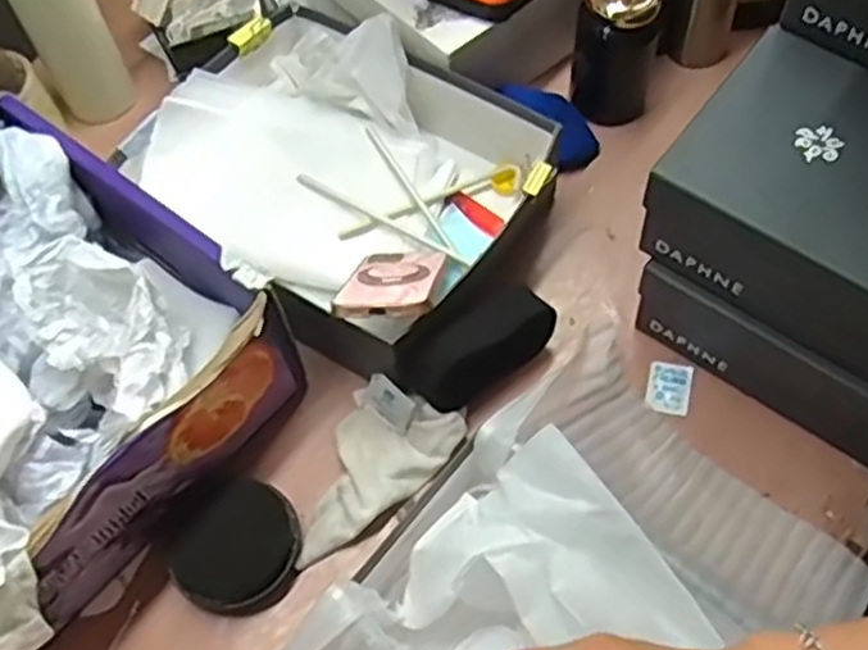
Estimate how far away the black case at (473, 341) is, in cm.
71.2
